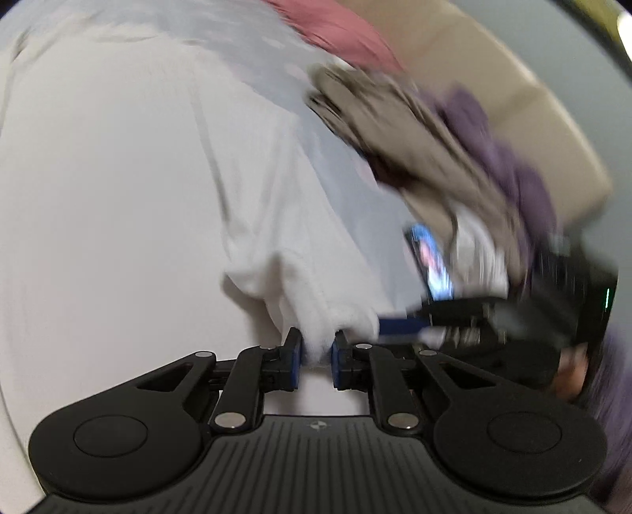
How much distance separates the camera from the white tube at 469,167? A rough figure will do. I don't see the white tube anywhere in the frame.
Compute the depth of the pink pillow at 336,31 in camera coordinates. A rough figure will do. 78cm
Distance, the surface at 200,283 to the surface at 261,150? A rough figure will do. 18cm
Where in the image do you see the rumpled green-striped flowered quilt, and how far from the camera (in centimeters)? I can't tell, because I don't see any rumpled green-striped flowered quilt.
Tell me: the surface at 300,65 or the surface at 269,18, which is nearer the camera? the surface at 300,65
